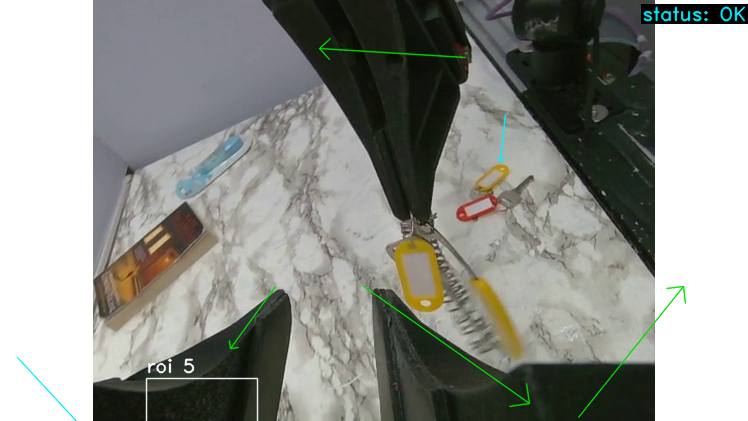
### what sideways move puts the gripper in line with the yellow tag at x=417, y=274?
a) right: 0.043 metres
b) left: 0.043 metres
a

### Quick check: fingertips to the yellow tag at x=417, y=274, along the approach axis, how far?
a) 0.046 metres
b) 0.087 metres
a

